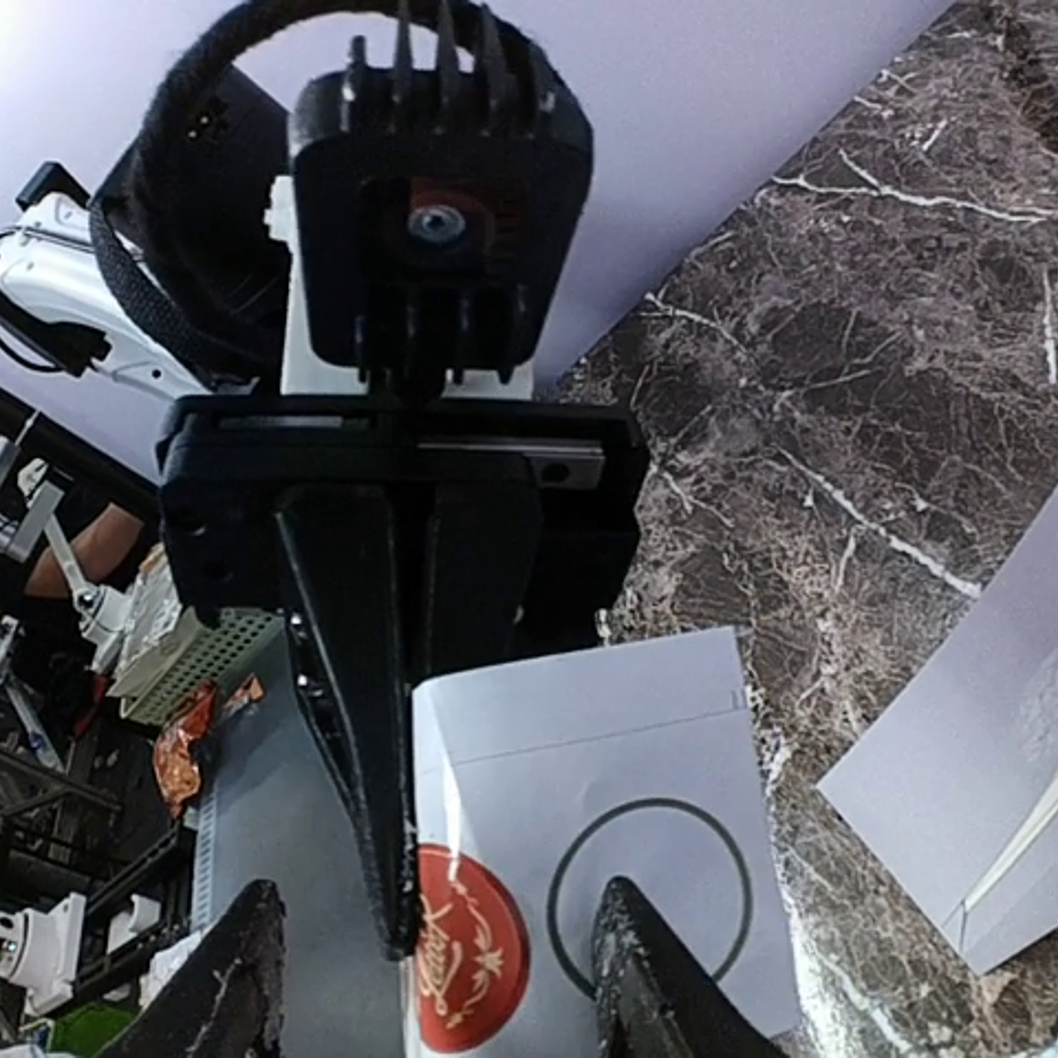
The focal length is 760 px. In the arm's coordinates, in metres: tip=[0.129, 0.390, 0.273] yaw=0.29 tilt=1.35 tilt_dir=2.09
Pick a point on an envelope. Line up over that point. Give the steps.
Envelope: pixel (1001, 787)
Where the gripper would land: (469, 922)
Offset right in the image ~ 0.065 m
Offset up in the image ~ 0.068 m
Image right, in the arm's axes = (cos(yaw), sin(yaw)) = (cos(0.29), sin(0.29)) = (0.958, 0.286)
Image up, in the arm's axes = (-sin(yaw), cos(yaw)) = (-0.286, 0.958)
Move = offset right * image right + offset up * image up = 0.065 * (0.958, 0.286) + 0.068 * (-0.286, 0.958) = (0.043, 0.084) m
Target = tip + move = (0.129, 0.390) + (0.043, 0.084) = (0.172, 0.474) m
Distance to move = sqrt(0.043**2 + 0.084**2) = 0.094 m
Already lined up (within 0.02 m)? 0.094 >= 0.02, so no
